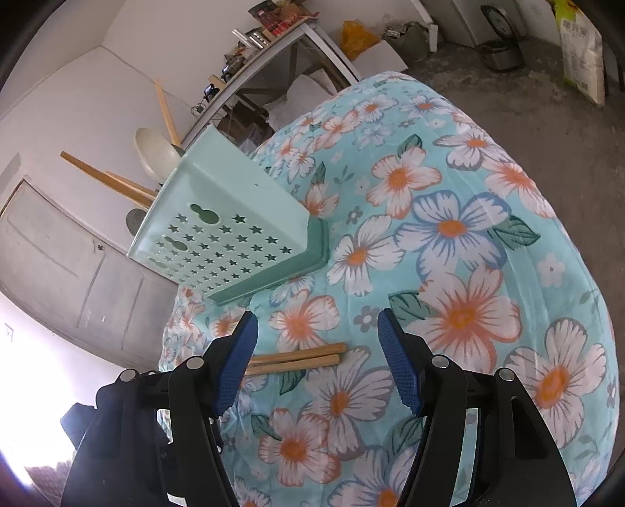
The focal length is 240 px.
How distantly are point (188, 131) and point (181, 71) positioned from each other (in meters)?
1.528

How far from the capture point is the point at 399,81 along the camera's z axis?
27.4 cm

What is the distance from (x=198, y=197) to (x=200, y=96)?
8.874 feet

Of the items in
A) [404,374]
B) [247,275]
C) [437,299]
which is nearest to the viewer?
[404,374]

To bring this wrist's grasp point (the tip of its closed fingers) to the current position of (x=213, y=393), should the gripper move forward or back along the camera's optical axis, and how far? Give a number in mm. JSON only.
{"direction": "back", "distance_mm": 65}

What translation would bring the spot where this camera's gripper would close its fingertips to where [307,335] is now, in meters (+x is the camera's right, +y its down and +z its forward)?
(-0.010, 0.024, 0.048)

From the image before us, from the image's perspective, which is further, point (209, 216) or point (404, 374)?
point (209, 216)

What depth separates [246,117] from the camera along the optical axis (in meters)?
1.801

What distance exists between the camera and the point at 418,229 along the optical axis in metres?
0.150

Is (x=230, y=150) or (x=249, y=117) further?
(x=249, y=117)

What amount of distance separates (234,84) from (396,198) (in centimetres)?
112.4

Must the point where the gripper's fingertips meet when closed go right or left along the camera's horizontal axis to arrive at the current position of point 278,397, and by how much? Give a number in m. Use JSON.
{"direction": "left", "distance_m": 0.032}

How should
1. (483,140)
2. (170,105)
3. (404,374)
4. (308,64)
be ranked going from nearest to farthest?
(404,374) < (483,140) < (308,64) < (170,105)

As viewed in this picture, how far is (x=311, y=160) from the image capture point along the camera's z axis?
286mm

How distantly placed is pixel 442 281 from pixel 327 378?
0.317 ft

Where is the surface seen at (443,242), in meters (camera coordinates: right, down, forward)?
(0.077, -0.009, 0.134)

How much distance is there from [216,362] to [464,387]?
86mm

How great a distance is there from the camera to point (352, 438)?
11.3 centimetres

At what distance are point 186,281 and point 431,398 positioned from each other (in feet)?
0.913

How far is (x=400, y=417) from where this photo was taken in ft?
0.342

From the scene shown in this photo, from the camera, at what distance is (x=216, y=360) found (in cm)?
7.7

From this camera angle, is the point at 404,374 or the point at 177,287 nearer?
the point at 404,374

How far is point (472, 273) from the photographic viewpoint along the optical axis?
4.54 inches

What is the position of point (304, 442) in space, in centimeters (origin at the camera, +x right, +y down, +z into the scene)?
(-1.0, 12.7, 12.8)

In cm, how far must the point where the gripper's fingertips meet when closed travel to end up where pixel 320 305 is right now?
5.5

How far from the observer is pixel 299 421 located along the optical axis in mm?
140

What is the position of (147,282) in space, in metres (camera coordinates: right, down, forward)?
(-1.391, 0.213, 1.571)
